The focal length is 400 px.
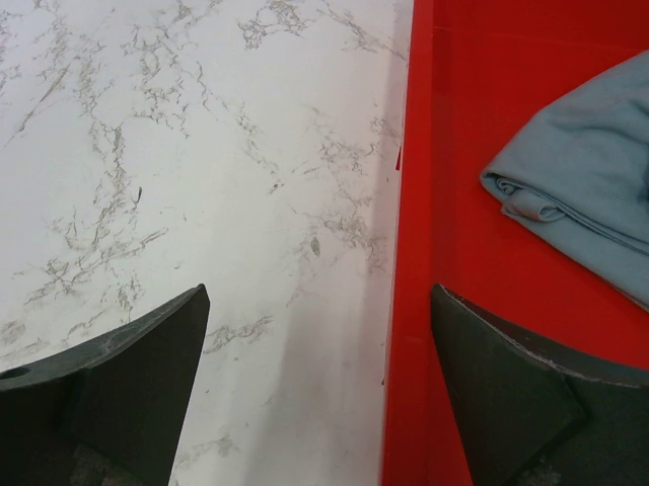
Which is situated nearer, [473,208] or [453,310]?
[453,310]

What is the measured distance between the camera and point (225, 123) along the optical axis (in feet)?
1.012

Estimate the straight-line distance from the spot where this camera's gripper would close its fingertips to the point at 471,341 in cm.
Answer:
5.9

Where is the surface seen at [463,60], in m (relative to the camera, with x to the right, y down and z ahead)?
(0.127, -0.166, 0.354)

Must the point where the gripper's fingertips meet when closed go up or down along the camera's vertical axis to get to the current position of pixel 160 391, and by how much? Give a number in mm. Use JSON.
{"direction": "down", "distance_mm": 19}

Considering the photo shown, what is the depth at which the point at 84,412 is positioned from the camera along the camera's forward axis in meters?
0.073

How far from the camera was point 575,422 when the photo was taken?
0.212 ft

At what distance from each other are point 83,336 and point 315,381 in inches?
5.06

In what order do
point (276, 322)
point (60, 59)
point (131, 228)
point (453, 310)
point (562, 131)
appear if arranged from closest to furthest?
point (453, 310) < point (276, 322) < point (131, 228) < point (562, 131) < point (60, 59)

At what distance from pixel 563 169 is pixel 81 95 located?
1.205ft

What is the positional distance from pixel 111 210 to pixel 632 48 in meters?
0.471

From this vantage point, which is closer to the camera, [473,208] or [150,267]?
[150,267]

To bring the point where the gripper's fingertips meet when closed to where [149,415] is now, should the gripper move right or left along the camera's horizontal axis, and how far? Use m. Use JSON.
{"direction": "left", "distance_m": 0.042}

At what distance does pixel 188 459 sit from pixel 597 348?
8.65 inches

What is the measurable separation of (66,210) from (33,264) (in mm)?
42

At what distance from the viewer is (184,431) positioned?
0.190 meters

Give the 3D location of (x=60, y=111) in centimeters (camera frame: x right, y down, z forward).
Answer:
(-20.8, -10.5, 31.1)

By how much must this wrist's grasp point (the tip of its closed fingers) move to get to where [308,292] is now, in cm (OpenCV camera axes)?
(-0.6, 0.7, 8.3)

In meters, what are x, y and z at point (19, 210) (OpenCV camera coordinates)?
(-0.199, -0.022, 0.259)

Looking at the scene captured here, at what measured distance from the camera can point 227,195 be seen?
269mm

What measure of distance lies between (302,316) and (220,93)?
0.685 ft

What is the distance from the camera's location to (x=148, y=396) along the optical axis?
0.100 meters

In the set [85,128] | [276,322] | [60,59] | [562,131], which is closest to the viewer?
[276,322]

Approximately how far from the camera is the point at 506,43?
0.371 metres

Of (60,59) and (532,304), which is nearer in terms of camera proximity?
(532,304)

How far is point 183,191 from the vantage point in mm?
270

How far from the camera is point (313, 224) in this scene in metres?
0.258
